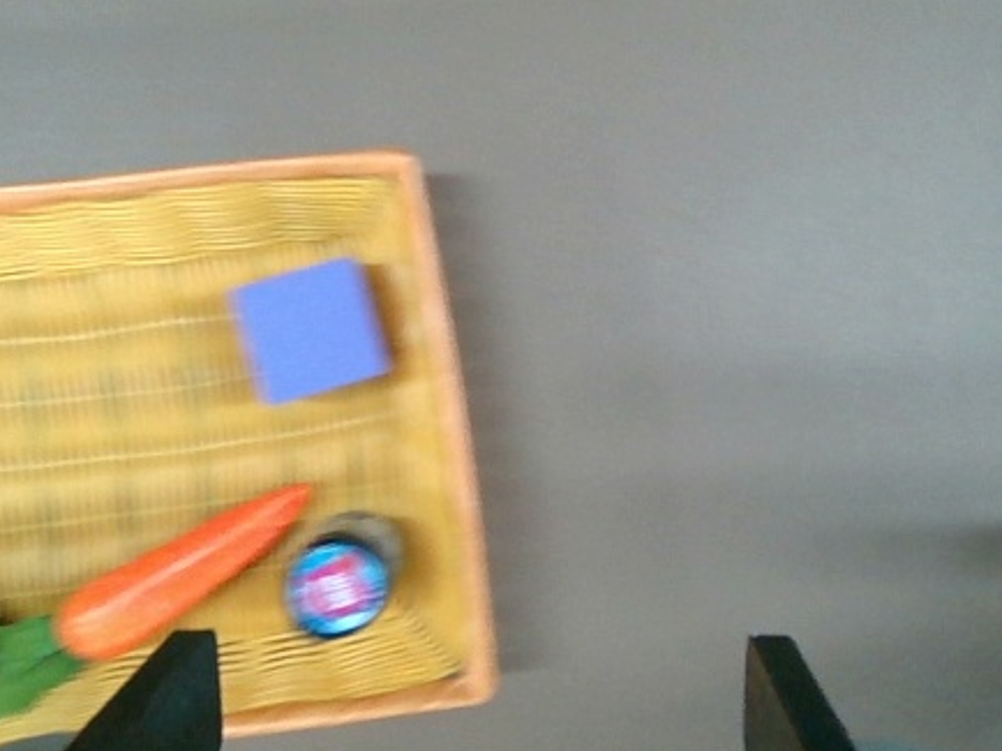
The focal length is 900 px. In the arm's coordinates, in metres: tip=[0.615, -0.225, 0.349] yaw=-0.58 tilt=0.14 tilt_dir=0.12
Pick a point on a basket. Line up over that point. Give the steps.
Basket: at (77, 414)
Going straight down, the gripper lands at: (458, 478)
Gap right in the image ≈ -0.208 m
Gap up in the image ≈ 0.032 m
Image right, in the arm's axes = (cos(yaw), sin(yaw)) = (cos(-0.58), sin(-0.58)) = (0.836, -0.548)
Image up, in the arm's axes = (-sin(yaw), cos(yaw)) = (0.548, 0.836)
Move = gap right × image right + gap up × image up = -0.208 × (0.836, -0.548) + 0.032 × (0.548, 0.836) = (-0.156, 0.141) m
New position = tip + move = (0.615, -0.225) + (-0.156, 0.141) = (0.459, -0.084) m
Distance to move = √((-0.156)² + 0.141²) = 0.210 m
Lined up before moving (within 0.02 m)? 0.210 ≥ 0.02, so no
